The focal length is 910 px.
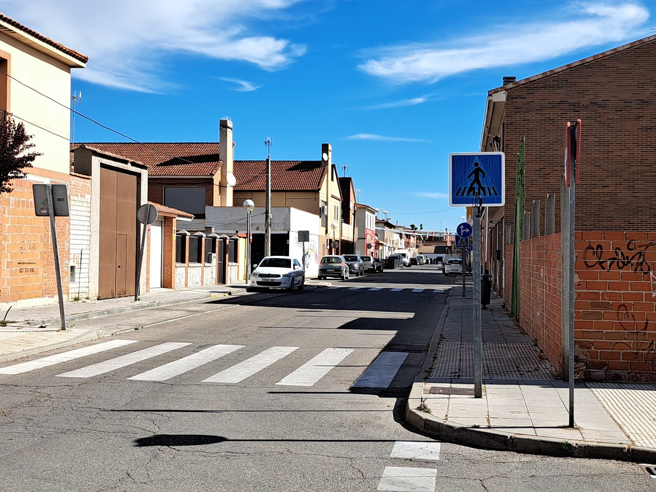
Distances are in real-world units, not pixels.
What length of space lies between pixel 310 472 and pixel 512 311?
703 inches

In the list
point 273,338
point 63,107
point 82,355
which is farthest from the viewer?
point 63,107

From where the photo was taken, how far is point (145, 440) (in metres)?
8.30

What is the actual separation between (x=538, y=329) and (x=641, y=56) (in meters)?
17.7

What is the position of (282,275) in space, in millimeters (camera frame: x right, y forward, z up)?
(-1960, 39159, -1282)

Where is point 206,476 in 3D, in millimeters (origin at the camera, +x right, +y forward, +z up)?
(-948, 7084, -1795)

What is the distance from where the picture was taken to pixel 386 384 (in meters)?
12.4

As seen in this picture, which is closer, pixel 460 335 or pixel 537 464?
pixel 537 464

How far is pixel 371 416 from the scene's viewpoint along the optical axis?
9974 millimetres

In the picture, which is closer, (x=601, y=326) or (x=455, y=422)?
(x=455, y=422)

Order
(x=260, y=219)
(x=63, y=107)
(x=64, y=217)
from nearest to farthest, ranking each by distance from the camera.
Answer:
1. (x=64, y=217)
2. (x=63, y=107)
3. (x=260, y=219)

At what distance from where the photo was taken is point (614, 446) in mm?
8012

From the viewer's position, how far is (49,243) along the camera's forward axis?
2573 cm

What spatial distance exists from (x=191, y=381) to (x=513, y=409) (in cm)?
445

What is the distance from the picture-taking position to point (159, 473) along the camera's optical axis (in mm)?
7119

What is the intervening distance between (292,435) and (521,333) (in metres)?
11.8

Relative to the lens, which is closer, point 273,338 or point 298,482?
point 298,482

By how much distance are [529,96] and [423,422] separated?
78.7 feet

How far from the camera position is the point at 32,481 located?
678 cm

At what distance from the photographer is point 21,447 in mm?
7929

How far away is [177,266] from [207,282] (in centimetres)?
469

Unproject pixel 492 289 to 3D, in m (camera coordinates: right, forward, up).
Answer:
(7.18, 40.00, -1.92)

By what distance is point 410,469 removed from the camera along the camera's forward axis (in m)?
7.49
